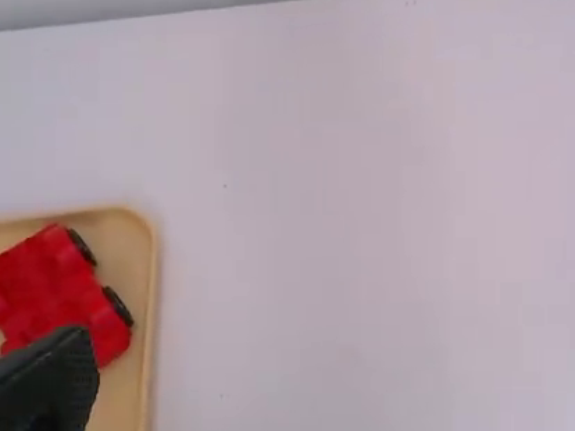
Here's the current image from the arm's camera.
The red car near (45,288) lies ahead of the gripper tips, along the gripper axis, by 0.164 meters.
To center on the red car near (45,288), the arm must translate left.
